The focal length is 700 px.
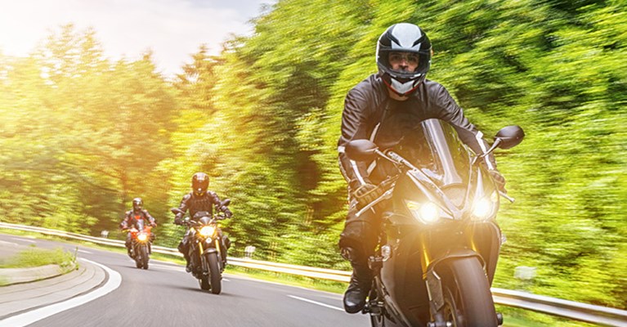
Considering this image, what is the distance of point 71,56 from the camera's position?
161ft

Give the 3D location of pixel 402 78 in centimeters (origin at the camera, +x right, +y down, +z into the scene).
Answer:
(53, -51, 420)

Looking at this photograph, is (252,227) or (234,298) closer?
(234,298)

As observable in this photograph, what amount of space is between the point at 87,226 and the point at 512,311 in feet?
127

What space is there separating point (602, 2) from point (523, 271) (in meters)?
5.46

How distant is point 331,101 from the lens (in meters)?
17.1

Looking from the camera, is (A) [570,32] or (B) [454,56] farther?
(B) [454,56]

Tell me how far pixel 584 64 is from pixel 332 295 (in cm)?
604

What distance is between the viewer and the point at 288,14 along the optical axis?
21.6 m

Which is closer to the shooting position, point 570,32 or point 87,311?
point 87,311

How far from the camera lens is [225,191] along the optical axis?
23.9 m

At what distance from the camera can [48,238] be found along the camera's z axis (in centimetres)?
3747

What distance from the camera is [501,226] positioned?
11.9 metres

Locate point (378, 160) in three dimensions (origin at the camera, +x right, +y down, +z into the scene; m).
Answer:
(0.41, -0.02, 4.42)

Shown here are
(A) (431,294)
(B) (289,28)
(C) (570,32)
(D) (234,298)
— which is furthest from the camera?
(B) (289,28)

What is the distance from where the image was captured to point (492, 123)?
44.7 feet

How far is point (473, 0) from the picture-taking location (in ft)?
46.9

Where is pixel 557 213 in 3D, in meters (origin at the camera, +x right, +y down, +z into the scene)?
(3.81, 0.79, 10.95)

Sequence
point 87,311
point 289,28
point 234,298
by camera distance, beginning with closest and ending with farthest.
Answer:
point 87,311, point 234,298, point 289,28

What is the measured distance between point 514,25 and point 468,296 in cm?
1121

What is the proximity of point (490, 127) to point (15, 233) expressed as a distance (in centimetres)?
3364

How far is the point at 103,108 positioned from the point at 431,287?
4544 cm

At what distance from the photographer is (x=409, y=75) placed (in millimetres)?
4168
